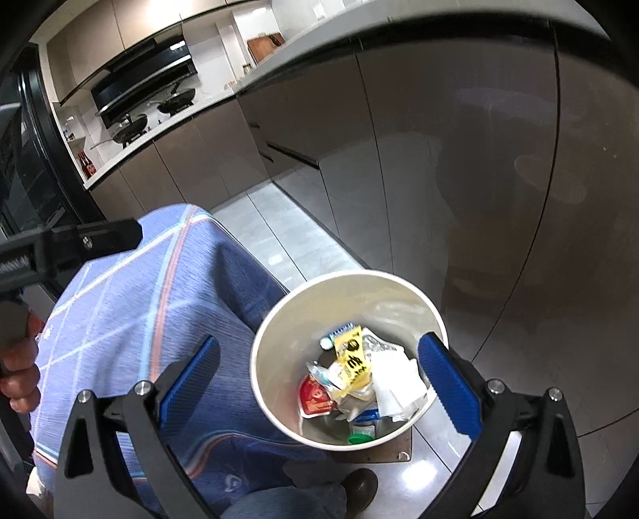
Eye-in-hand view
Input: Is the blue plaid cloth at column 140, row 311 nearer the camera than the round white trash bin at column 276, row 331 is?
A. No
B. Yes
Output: B
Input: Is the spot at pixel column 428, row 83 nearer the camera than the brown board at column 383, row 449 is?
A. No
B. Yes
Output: B
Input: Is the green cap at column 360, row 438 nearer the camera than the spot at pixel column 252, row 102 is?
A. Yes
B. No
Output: A
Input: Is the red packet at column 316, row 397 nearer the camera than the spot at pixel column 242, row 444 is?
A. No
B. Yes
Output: A
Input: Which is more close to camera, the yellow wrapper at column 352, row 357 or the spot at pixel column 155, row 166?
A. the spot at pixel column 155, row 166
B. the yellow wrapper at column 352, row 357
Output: B
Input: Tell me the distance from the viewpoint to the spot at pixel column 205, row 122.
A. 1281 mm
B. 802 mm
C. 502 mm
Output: A
